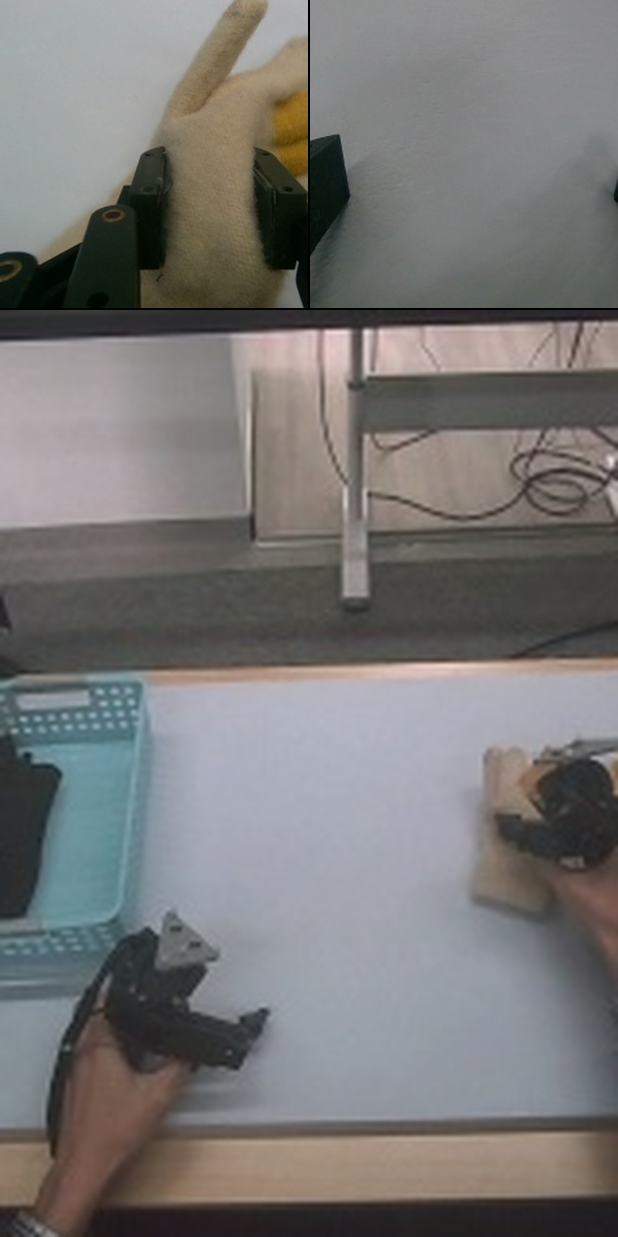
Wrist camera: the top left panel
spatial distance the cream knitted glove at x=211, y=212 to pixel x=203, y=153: 1.9 centimetres
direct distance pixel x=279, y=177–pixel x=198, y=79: 5.1 centimetres
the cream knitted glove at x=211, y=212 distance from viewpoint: 8.1 centimetres
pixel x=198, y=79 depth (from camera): 10.8 centimetres
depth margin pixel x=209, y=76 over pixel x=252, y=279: 3.2 centimetres
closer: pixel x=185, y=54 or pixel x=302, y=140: pixel x=302, y=140
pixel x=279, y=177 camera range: 7.7 centimetres
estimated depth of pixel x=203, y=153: 8.8 centimetres
